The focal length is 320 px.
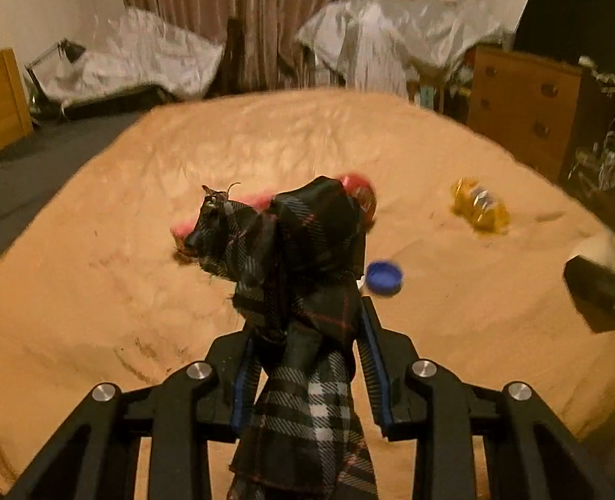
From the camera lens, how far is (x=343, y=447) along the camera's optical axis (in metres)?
0.075

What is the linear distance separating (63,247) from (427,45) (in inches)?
80.94

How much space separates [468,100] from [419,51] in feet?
1.399

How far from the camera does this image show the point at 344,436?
7.7 cm

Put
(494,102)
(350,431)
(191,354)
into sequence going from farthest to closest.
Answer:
(494,102) → (191,354) → (350,431)

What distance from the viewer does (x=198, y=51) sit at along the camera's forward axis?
1824 mm

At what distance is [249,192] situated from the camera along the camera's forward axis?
0.513 metres

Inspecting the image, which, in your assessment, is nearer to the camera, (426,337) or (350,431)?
(350,431)

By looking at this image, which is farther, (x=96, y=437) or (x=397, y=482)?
(x=397, y=482)

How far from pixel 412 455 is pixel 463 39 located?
218.2 cm

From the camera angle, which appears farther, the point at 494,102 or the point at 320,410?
the point at 494,102

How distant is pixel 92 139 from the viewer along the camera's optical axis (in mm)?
897

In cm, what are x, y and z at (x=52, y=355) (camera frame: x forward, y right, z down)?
(23.8, -25.9, 11.2)

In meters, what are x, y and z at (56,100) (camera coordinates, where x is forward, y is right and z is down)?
(1.202, -1.374, -0.779)

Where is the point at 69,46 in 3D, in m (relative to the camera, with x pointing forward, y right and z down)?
(1.102, -1.295, -1.057)

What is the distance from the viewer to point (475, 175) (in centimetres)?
56.3

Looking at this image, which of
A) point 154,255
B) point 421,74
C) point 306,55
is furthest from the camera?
point 306,55

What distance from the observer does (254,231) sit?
8.7 centimetres

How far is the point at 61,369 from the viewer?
0.227 meters

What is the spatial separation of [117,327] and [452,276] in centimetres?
36.4

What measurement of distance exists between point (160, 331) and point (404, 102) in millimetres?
1171

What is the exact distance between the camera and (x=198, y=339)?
0.273 m

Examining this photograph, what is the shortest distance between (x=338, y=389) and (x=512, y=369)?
0.793ft
